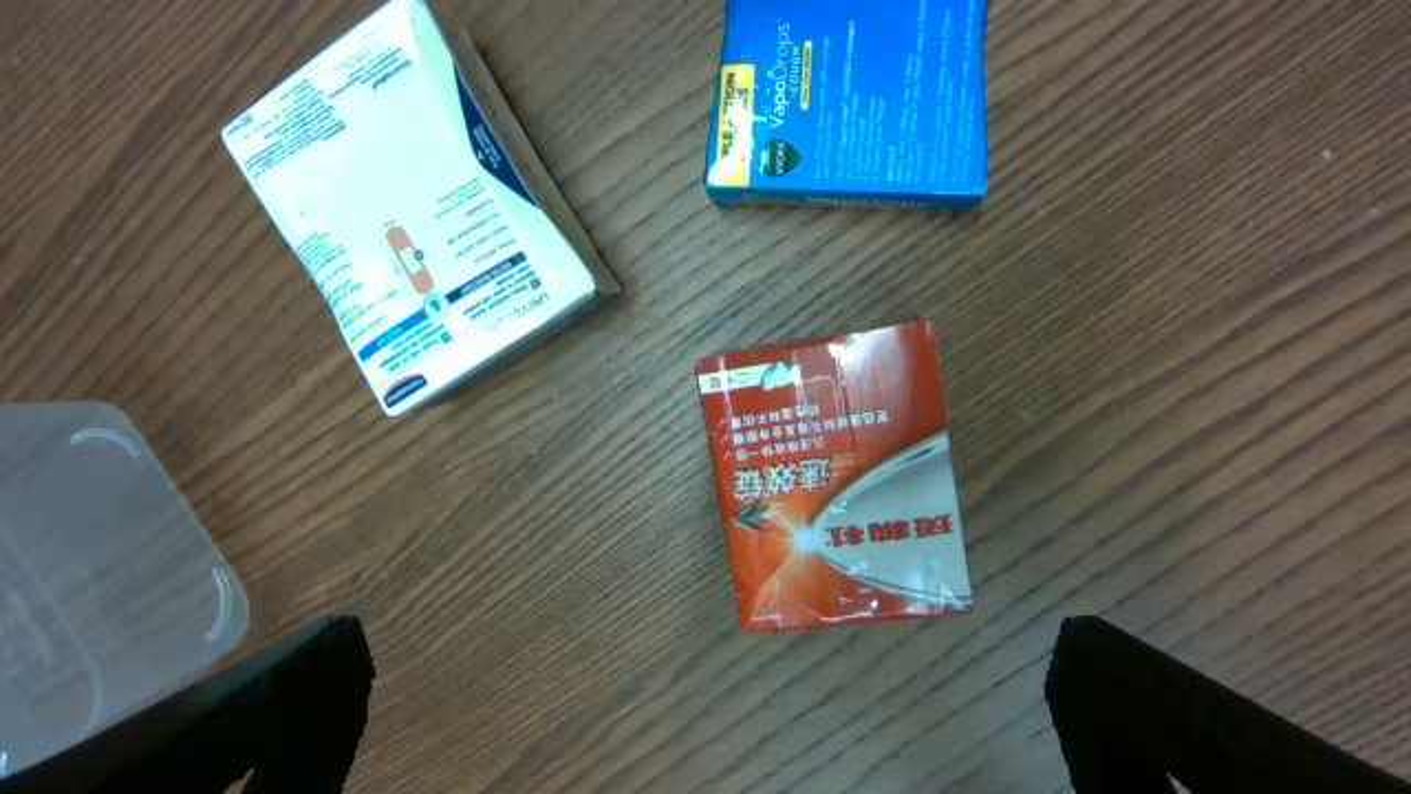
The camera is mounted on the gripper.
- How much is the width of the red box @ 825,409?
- 7cm
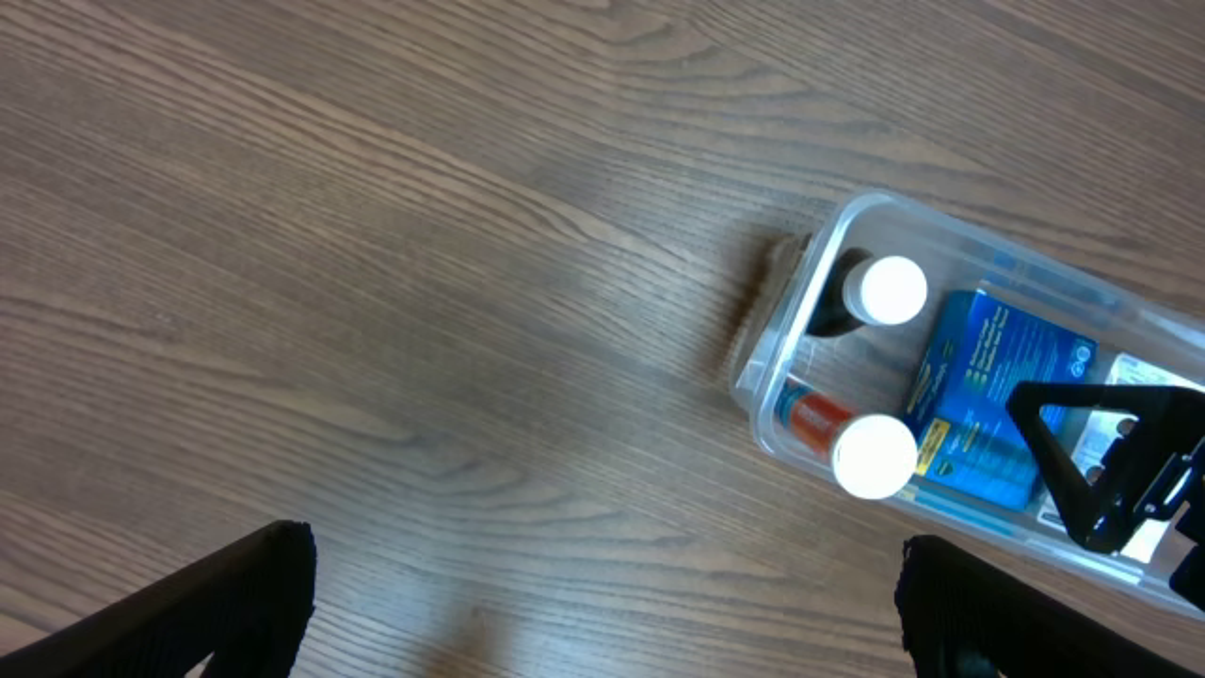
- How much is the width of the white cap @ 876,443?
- 3cm
